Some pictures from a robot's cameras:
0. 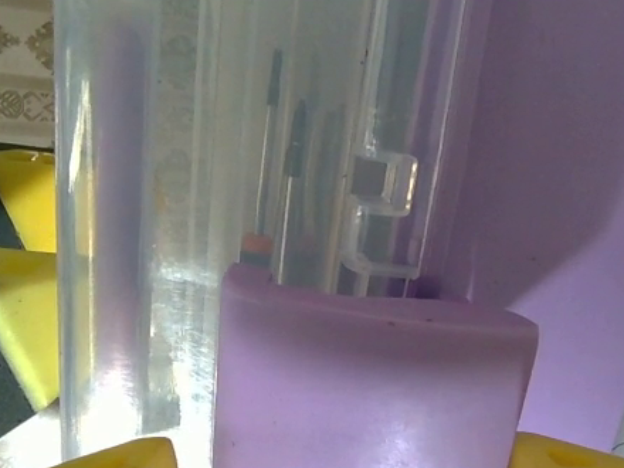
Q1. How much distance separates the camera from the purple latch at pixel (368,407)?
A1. 0.076 m

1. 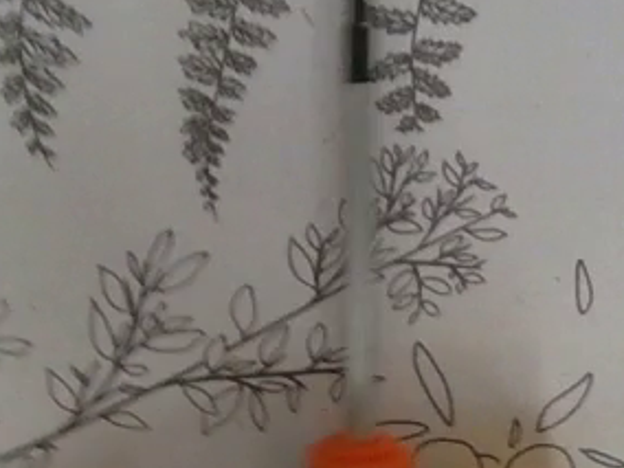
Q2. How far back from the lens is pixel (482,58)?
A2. 0.091 m

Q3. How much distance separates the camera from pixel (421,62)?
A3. 0.091 m

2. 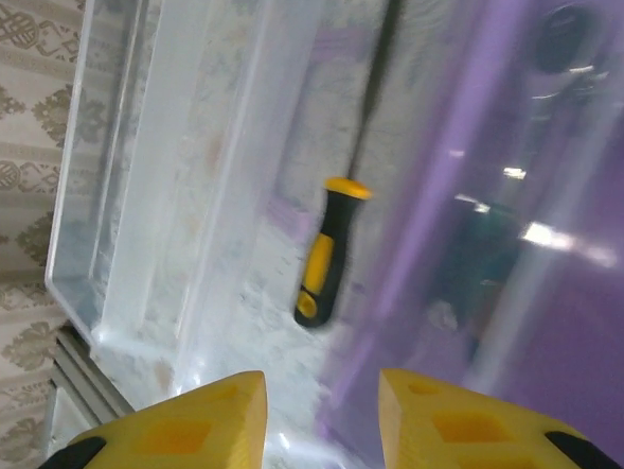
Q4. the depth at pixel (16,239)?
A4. 0.444 m

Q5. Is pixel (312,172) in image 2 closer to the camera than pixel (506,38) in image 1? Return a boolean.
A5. False

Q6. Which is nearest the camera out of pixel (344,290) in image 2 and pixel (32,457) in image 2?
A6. Pixel (344,290) in image 2

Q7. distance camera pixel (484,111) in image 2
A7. 0.201 m

